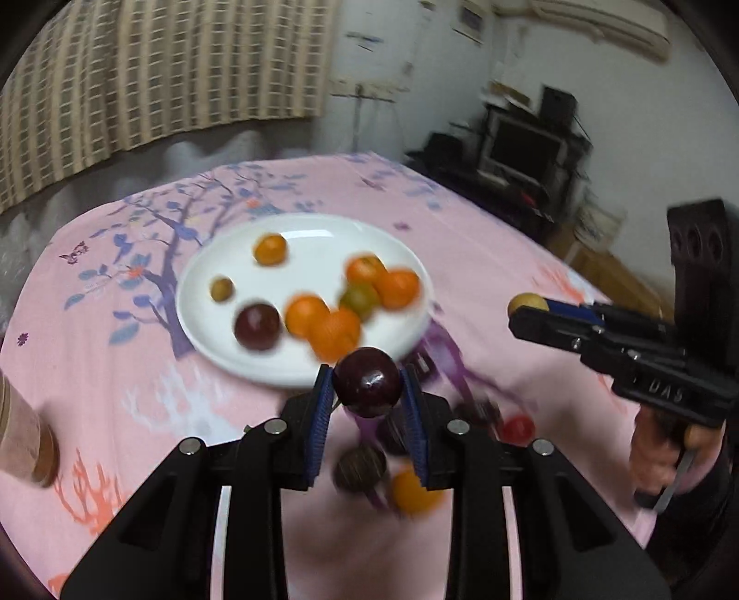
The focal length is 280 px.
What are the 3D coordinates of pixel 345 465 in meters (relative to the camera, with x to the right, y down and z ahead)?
(-0.013, 0.103, 0.160)

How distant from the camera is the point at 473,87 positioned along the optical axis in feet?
3.895

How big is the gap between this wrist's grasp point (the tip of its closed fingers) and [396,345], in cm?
9.9

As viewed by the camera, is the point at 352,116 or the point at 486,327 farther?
the point at 352,116

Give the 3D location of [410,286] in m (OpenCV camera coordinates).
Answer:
(0.043, -0.016, 0.265)

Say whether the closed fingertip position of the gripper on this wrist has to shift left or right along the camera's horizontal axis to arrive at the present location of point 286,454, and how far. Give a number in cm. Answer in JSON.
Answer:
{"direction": "left", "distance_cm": 2.2}

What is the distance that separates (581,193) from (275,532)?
1580 millimetres

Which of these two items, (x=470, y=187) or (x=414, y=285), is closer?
(x=414, y=285)

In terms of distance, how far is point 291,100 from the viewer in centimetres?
80.3

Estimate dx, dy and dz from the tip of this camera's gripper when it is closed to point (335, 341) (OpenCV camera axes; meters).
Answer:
(-0.022, -0.007, 0.078)

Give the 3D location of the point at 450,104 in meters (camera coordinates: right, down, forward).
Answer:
(0.465, -1.092, 1.226)

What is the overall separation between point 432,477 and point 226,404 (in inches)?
7.25

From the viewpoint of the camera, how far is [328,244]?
1.175 ft

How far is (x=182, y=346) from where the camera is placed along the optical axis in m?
0.224

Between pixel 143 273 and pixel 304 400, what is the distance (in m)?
0.333

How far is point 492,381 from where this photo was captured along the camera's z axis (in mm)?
243

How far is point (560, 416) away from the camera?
21.2 cm

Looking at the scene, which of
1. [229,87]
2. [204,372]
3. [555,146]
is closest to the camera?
[204,372]

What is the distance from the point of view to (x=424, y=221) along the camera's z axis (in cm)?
46.3

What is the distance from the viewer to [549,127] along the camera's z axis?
994 millimetres

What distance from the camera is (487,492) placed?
0.051 m

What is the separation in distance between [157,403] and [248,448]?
7.20 inches

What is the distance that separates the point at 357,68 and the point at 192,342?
4.208 ft

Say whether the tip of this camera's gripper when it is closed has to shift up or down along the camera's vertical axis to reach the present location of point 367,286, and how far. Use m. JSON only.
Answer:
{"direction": "up", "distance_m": 0.050}

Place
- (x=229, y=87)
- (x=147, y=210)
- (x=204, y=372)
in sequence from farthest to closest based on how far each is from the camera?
(x=229, y=87), (x=147, y=210), (x=204, y=372)

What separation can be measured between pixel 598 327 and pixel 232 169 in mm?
684

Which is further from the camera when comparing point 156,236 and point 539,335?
point 156,236
